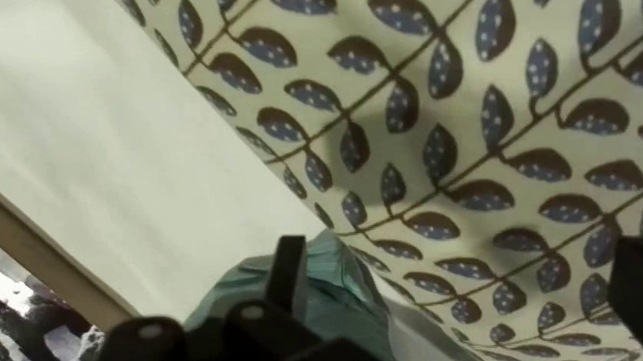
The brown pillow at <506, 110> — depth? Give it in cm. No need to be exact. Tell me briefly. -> Looking through the camera, the brown pillow at <506, 110> is about 17 cm away.
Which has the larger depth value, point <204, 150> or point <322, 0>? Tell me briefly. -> Of the two, point <204, 150> and point <322, 0>, the farther is point <204, 150>.
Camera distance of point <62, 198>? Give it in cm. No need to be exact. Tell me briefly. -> From the lens, point <62, 198> is about 39 cm away.
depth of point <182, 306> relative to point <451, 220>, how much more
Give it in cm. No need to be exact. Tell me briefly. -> Along the optical axis, point <182, 306> is offset behind point <451, 220> by 19 cm.
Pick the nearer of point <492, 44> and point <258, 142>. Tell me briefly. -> Point <492, 44> and point <258, 142> differ in depth, and the closer of them is point <492, 44>.
